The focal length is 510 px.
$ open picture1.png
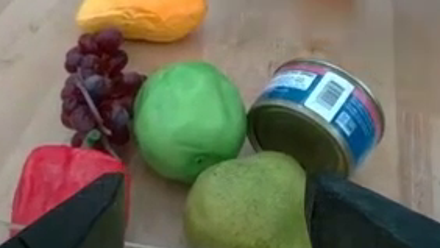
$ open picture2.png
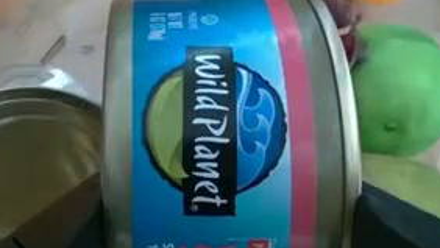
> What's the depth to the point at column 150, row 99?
0.084 meters.
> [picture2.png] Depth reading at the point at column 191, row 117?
0.083 meters.
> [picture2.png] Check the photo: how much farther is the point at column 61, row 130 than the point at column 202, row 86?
0.039 meters.
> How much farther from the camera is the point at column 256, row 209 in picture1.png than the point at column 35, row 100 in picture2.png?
0.159 meters.
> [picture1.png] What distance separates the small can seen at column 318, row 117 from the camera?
0.311 meters.
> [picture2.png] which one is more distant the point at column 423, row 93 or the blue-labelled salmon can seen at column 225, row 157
The point at column 423, row 93.
